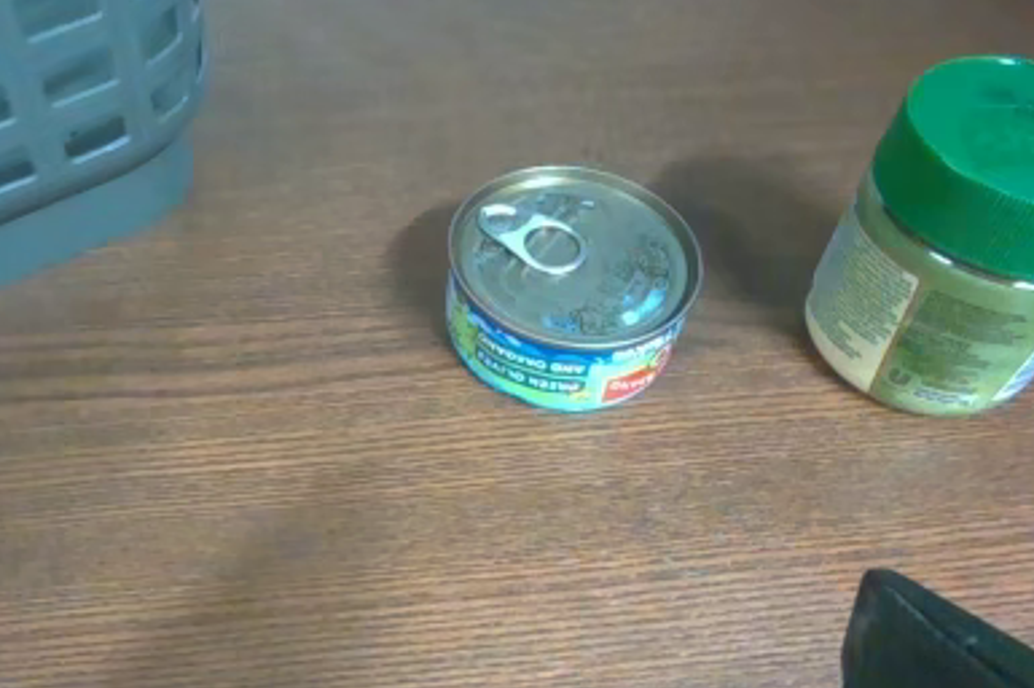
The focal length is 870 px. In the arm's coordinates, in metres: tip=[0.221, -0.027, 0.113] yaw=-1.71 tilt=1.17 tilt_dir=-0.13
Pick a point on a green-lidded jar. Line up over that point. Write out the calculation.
Green-lidded jar: at (989, 224)
Going straight down, the gripper lands: below the picture
Offset right in the picture ~ 0.144 m
Offset up in the picture ~ 0.121 m
Picture right, in the arm's axes = (cos(yaw), sin(yaw)) = (cos(-1.71), sin(-1.71)) = (-0.139, -0.990)
Picture up, in the arm's axes = (-sin(yaw), cos(yaw)) = (0.990, -0.139)
Move = offset right * picture right + offset up * picture up = 0.144 * (-0.139, -0.990) + 0.121 * (0.990, -0.139) = (0.100, -0.159) m
New position = tip + move = (0.221, -0.027) + (0.100, -0.159) = (0.321, -0.186) m
Distance to move = sqrt(0.100**2 + (-0.159)**2) = 0.188 m
Lined up already (within 0.02 m)? 0.188 >= 0.02, so no
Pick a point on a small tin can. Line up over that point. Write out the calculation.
Small tin can: at (570, 288)
Going straight down, the gripper lands: below the picture
Offset right in the picture ~ 0.048 m
Offset up in the picture ~ 0.139 m
Picture right, in the arm's axes = (cos(yaw), sin(yaw)) = (cos(-1.71), sin(-1.71)) = (-0.139, -0.990)
Picture up, in the arm's axes = (-sin(yaw), cos(yaw)) = (0.990, -0.139)
Move = offset right * picture right + offset up * picture up = 0.048 * (-0.139, -0.990) + 0.139 * (0.990, -0.139) = (0.131, -0.067) m
New position = tip + move = (0.221, -0.027) + (0.131, -0.067) = (0.352, -0.094) m
Distance to move = sqrt(0.131**2 + (-0.067)**2) = 0.147 m
Lined up already (within 0.02 m)? 0.147 >= 0.02, so no
